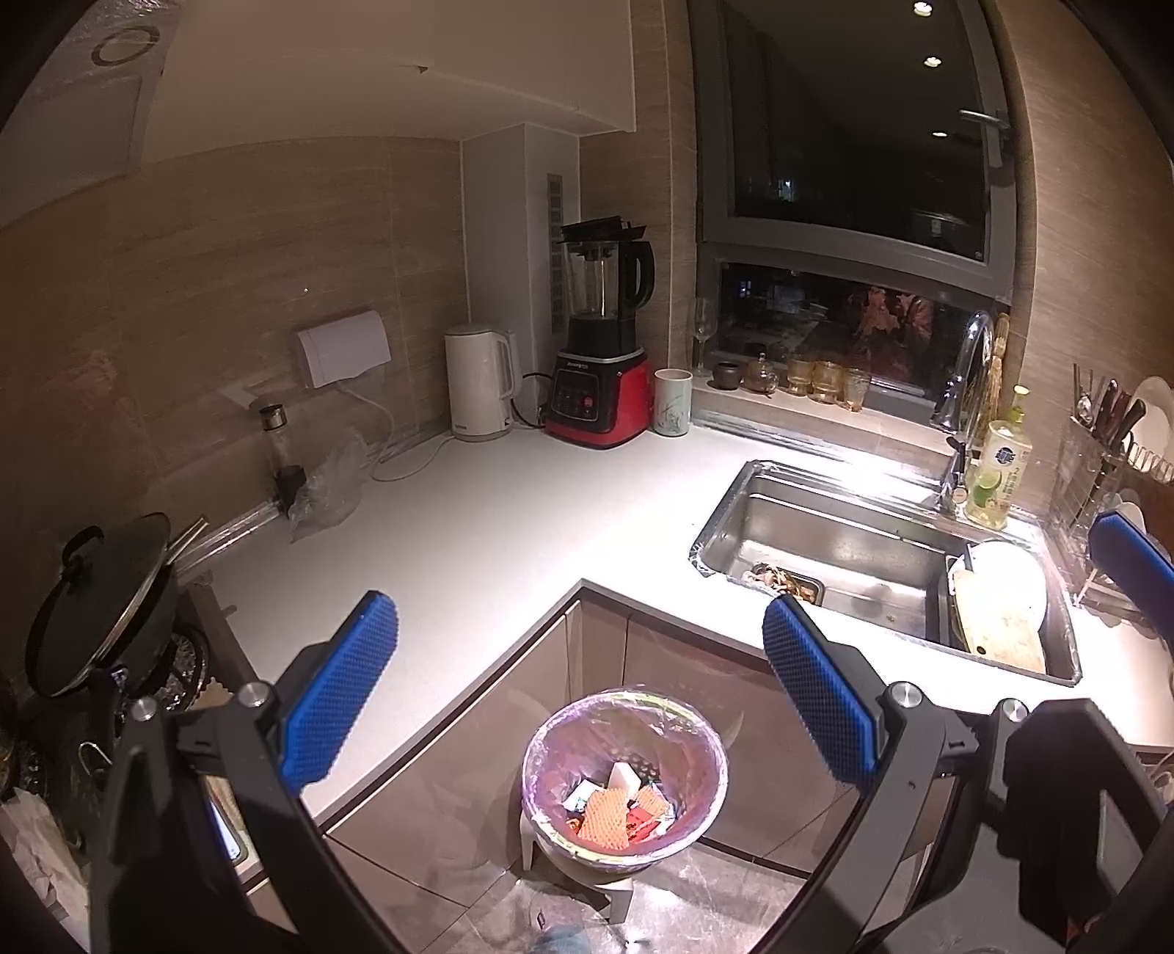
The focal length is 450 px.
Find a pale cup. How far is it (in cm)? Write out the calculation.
Position in the image: (672, 402)
Edges: (670, 437), (673, 369)
Span in pixels = sqrt((673 - 670)^2 + (437 - 369)^2) = 68 px
Real span ≈ 15.2 cm
Distance from the camera = focal length * real span / span in pixels = 450 * 15.2 / 68 = 100.6 cm
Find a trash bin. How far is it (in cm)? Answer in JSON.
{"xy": [624, 770], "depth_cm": 62.5}
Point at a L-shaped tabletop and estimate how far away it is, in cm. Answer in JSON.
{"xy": [513, 514], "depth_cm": 75.4}
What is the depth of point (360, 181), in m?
0.687
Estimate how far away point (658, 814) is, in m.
0.552
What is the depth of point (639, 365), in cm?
95.1
